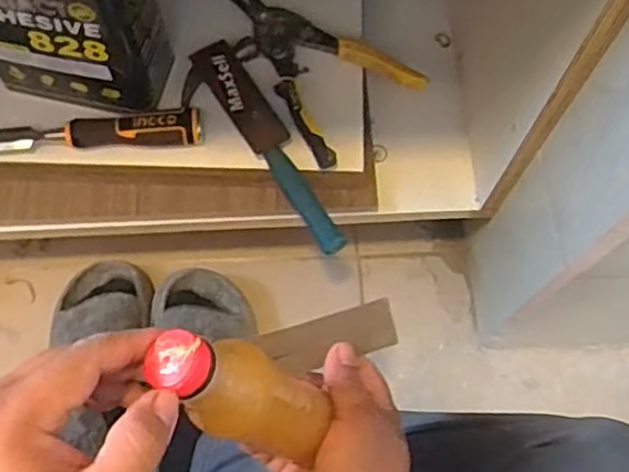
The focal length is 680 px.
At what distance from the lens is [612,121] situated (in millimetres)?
462

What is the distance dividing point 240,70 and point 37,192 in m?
0.246

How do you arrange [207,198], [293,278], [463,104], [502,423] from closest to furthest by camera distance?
1. [502,423]
2. [207,198]
3. [463,104]
4. [293,278]

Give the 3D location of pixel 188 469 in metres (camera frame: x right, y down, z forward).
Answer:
(-0.120, 0.223, 0.656)

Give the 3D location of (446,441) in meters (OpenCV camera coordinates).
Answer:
(0.102, 0.159, 0.534)

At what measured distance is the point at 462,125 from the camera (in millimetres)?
754

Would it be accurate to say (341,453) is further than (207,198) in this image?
No

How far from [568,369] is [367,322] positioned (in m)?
0.461

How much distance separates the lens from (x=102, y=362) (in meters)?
0.302

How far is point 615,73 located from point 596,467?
26.0cm

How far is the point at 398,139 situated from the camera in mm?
760

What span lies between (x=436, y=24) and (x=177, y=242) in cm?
40.9

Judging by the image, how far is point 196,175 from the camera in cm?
69.2

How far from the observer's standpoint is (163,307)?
2.524 feet

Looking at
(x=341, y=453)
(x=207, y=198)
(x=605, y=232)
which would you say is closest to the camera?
(x=341, y=453)

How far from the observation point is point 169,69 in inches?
28.42

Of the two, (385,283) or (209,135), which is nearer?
(209,135)

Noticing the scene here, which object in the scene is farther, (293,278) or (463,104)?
(293,278)

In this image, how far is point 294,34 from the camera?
72.0 centimetres

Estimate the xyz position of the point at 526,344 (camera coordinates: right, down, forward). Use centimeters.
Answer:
(24.8, 12.7, 80.5)

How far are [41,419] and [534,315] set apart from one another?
533 mm

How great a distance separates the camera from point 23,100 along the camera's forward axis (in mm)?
729

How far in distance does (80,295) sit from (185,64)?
0.292 m
